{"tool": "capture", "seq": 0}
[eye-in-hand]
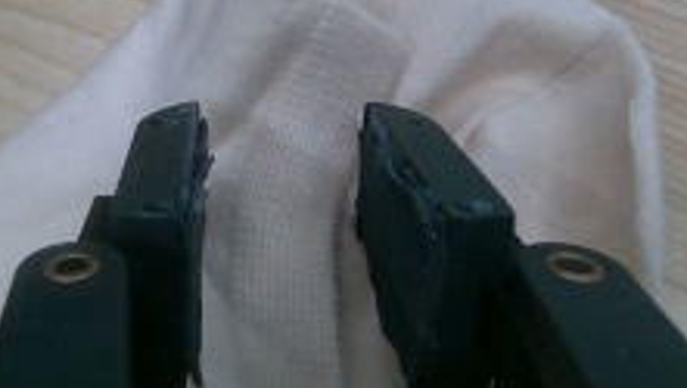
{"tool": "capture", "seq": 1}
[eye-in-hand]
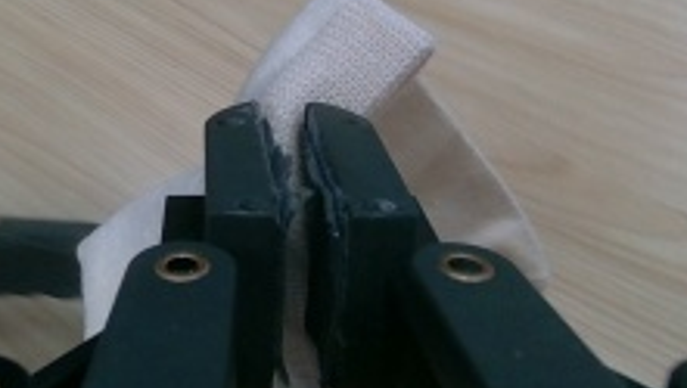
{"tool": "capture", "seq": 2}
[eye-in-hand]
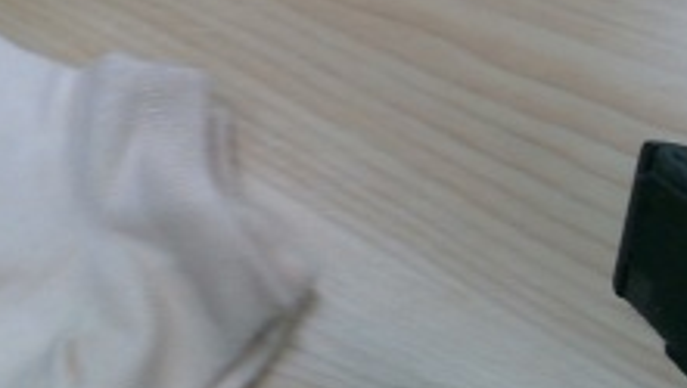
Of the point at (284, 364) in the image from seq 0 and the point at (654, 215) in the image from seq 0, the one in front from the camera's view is the point at (284, 364) in the image from seq 0.
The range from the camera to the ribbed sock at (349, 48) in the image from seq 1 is 10.3 centimeters.
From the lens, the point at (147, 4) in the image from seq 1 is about 30.6 centimeters away.
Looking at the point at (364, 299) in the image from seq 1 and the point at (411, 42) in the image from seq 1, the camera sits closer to the point at (364, 299) in the image from seq 1.
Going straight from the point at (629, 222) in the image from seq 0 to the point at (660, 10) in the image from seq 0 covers 5.0 centimeters.
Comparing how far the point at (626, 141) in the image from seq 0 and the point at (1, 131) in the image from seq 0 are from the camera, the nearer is the point at (626, 141) in the image from seq 0.
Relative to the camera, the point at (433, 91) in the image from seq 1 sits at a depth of 26.7 centimeters.
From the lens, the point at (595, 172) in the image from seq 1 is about 24.4 centimeters away.
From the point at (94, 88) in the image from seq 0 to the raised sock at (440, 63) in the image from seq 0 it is 6.0 centimeters.
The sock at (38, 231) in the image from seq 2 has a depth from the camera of 16.7 centimeters.
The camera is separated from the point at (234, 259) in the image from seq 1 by 7.8 centimeters.
